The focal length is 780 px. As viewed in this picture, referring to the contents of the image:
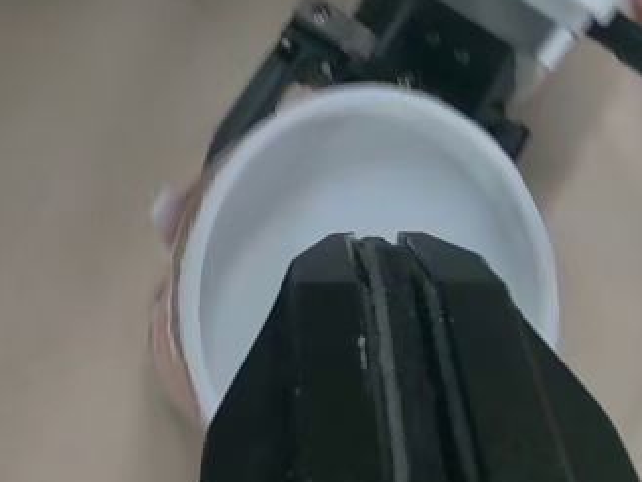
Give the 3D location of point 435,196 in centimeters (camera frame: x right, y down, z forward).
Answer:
(1.9, -0.8, 13.1)

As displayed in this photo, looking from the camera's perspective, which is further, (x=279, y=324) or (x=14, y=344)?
(x=14, y=344)

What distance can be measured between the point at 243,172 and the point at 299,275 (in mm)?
46

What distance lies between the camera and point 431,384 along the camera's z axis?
0.218ft

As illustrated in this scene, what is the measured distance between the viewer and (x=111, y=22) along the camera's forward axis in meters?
0.266

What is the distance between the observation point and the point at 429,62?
0.207m

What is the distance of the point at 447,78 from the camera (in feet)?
0.685

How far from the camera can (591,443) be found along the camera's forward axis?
65 mm

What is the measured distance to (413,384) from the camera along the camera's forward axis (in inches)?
2.60

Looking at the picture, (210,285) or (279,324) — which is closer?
(279,324)

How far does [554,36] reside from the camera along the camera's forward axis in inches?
6.06

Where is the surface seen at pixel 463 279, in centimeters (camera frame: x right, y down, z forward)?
(1.4, 0.4, 7.6)

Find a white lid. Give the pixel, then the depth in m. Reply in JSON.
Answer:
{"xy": [360, 200], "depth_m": 0.129}

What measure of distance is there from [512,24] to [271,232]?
0.070m

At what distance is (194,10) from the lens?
0.899ft

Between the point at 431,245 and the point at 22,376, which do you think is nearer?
the point at 431,245

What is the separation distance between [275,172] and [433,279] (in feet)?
0.168
